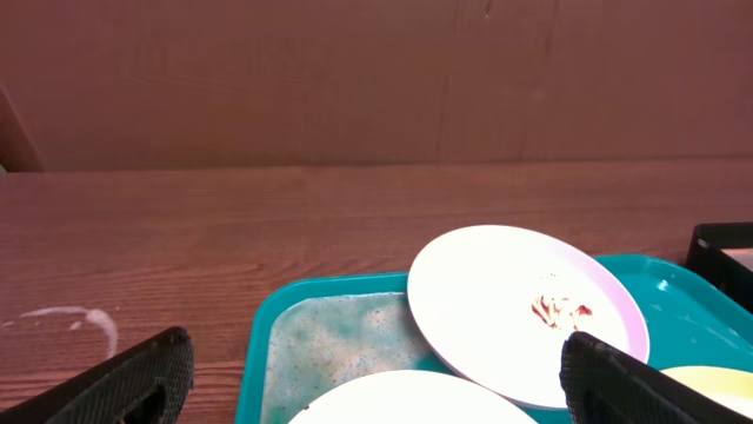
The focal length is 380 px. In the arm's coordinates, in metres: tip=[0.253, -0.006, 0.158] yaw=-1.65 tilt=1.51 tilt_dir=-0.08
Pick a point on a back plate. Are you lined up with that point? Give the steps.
Back plate: at (526, 309)
Spot straight below the gripper: below the image
Offset right in the image ≈ 0.133 m
Offset up in the image ≈ 0.182 m
Image right, in the arm's axes = (cos(yaw), sin(yaw)) = (cos(-1.65), sin(-1.65)) = (-0.079, -0.997)
Image up, in the arm's axes = (-sin(yaw), cos(yaw)) = (0.997, -0.079)
Move = offset right · image right + offset up · image up = 0.133 · (-0.079, -0.997) + 0.182 · (0.997, -0.079) = (0.171, -0.147) m
Goal = tip + move = (0.253, -0.006) + (0.171, -0.147) = (0.424, -0.153) m
Length of the move = √(0.171² + (-0.147)²) = 0.225 m
Lined up (within 0.02 m)? 0.225 ≥ 0.02, so no
